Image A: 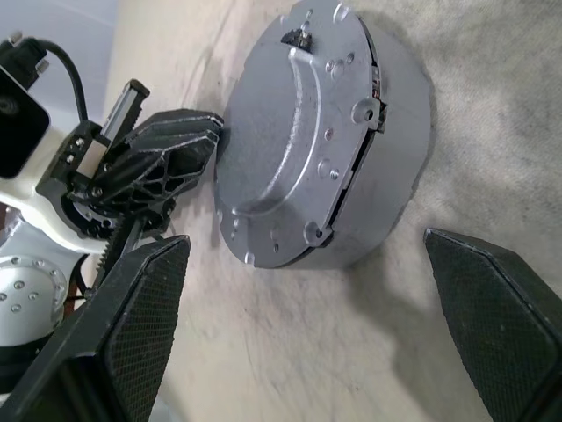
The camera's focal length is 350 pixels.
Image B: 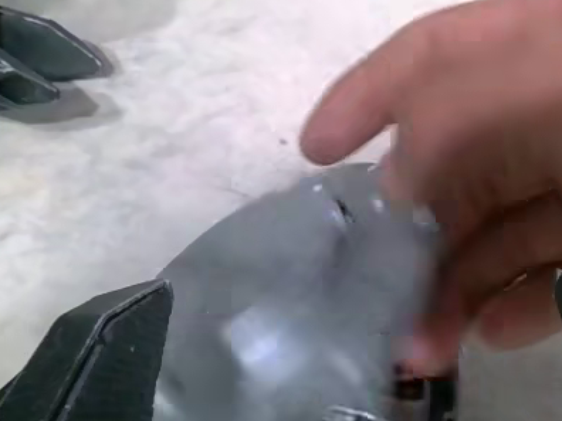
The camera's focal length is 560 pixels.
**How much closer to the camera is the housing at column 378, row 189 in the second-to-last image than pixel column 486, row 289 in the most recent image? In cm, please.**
2.7

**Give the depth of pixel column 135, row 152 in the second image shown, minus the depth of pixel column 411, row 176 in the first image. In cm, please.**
14.4

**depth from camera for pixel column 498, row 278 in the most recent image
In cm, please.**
12.5

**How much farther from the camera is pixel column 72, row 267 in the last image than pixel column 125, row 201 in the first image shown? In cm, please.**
5.7

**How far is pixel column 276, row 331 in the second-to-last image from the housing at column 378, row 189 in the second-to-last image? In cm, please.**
9.4

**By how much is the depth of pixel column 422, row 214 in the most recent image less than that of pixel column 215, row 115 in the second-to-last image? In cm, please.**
2.1

